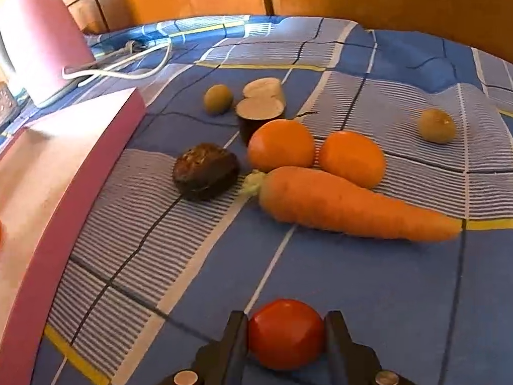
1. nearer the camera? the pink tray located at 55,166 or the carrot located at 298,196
carrot
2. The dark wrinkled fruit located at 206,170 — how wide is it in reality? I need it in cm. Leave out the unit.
4.1
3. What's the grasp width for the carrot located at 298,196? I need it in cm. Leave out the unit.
2.5
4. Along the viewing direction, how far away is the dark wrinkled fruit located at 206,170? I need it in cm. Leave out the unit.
17.7
